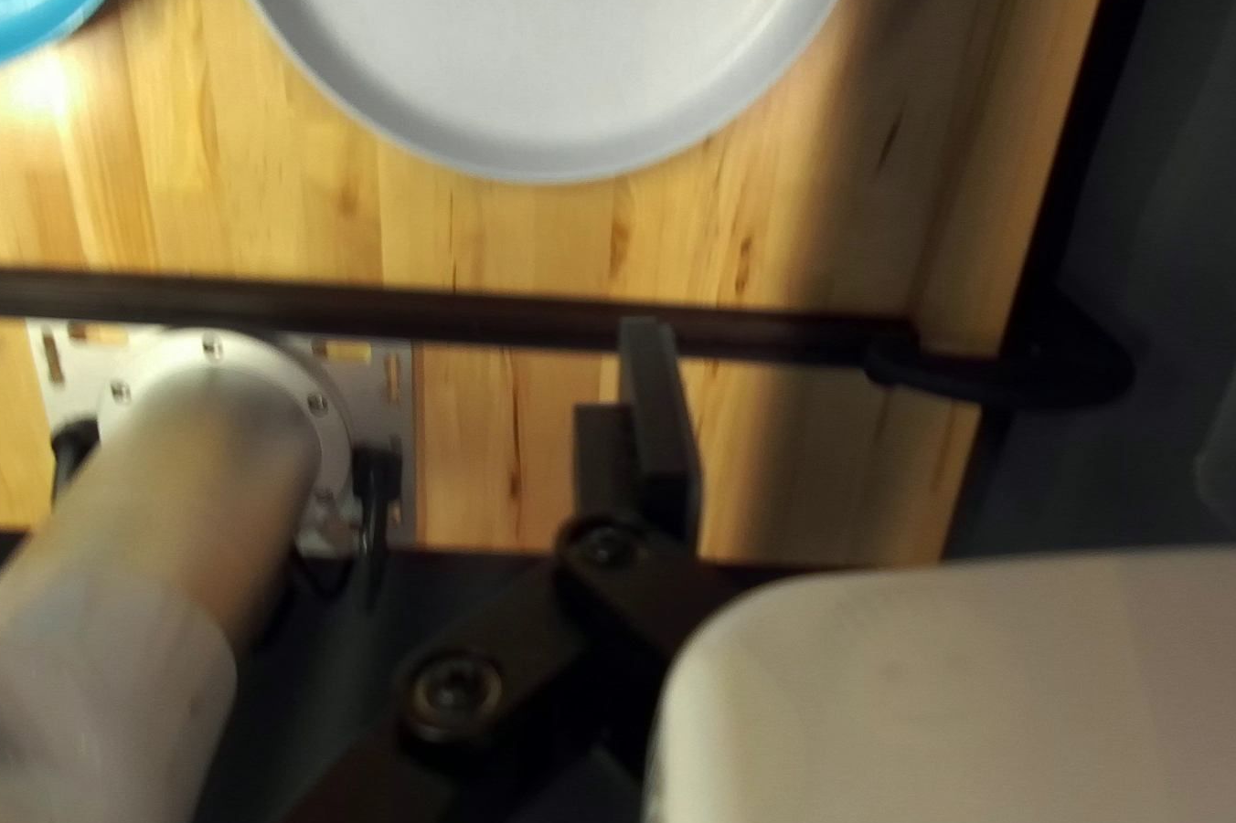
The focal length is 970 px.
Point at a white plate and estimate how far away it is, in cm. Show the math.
Location: (548, 27)
Edges: (276, 33), (814, 33)
Apparent size = 814 − 276 = 538 px
True size ≈ 21.1 cm
Distance = focal length × true size ÷ apparent size = 970 × 21.1 ÷ 538 = 38.0 cm
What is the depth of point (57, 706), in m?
0.305
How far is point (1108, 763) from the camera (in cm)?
6.3
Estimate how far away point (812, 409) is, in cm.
48.7
